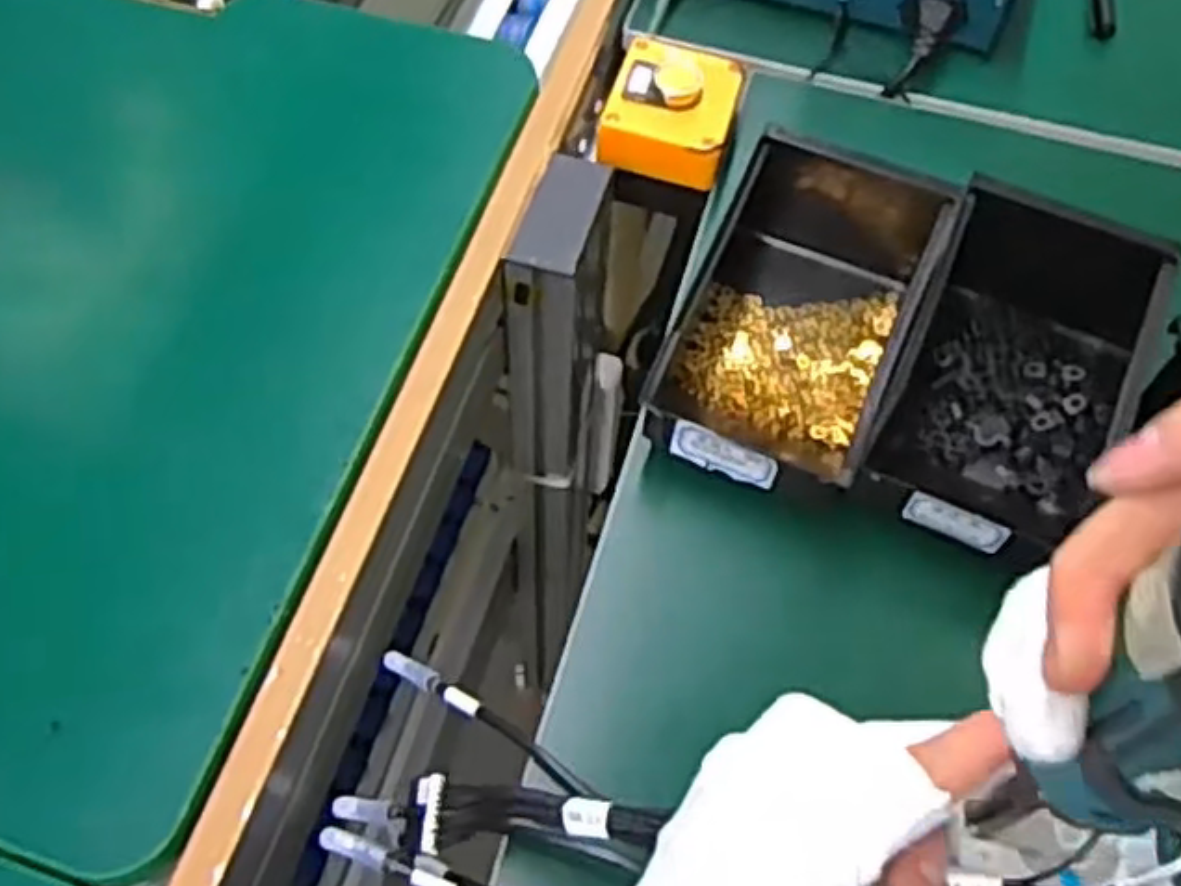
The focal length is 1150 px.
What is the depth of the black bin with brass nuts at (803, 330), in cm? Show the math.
Endpoints: (867, 159), (748, 451)
Physical size ≈ 16.1 cm
Size in the image = √((867 - 748)² + (451 - 159)²) = 315 px
Distance from the camera = focal length · physical size / size in the image = 1150 · 16.1 / 315 = 58.8 cm
